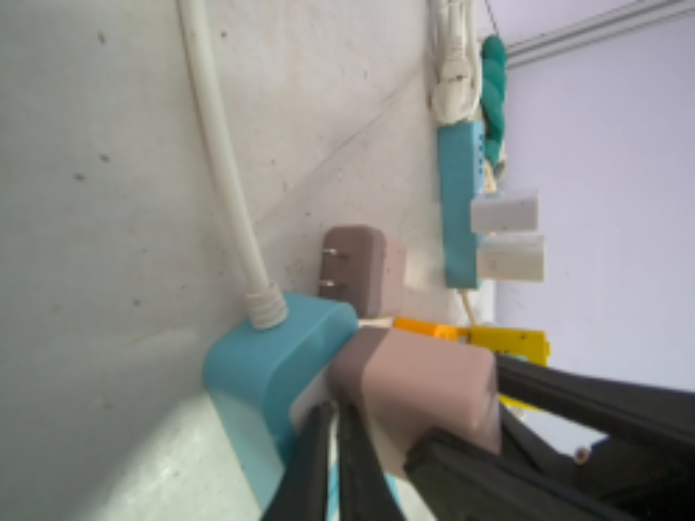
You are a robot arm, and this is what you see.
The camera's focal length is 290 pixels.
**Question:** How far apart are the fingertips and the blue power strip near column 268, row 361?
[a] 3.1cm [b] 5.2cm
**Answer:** a

